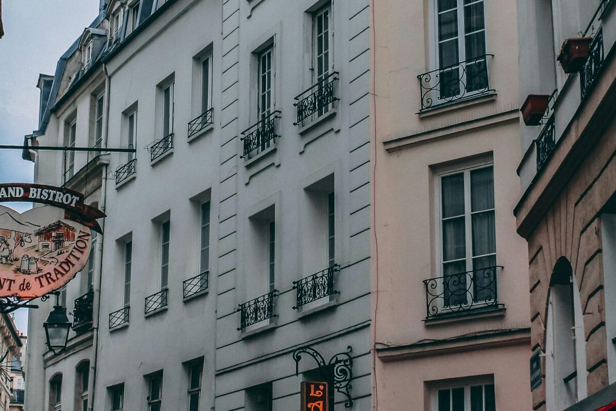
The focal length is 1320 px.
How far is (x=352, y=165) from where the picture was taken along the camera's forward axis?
21.1m

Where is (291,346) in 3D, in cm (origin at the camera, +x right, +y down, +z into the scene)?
(-27, 236, 2245)

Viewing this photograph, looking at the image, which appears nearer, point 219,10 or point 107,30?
point 219,10

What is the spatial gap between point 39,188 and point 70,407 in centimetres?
1915

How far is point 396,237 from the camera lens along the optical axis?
2014 cm

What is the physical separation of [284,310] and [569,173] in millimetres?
10563

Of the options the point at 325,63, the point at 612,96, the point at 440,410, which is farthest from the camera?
the point at 325,63

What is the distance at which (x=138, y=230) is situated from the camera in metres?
29.6

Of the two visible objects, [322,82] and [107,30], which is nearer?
[322,82]

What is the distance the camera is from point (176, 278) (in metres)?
27.5

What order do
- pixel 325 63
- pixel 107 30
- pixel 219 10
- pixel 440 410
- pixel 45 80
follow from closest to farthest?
pixel 440 410, pixel 325 63, pixel 219 10, pixel 107 30, pixel 45 80

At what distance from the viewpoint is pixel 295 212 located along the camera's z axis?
22.8 m

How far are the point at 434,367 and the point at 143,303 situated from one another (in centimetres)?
1106

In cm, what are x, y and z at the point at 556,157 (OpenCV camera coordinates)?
(247, -48, 1320)

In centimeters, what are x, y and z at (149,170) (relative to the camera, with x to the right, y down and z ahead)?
(-354, -79, 2951)

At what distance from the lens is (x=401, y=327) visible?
19.8m

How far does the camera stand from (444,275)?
772 inches

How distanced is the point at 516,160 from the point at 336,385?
4.66 m

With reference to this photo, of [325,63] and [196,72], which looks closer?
[325,63]

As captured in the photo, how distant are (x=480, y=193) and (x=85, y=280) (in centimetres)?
1566

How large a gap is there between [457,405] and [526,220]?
4.66 m

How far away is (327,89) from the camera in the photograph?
72.5 ft

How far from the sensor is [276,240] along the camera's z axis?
23.5 m
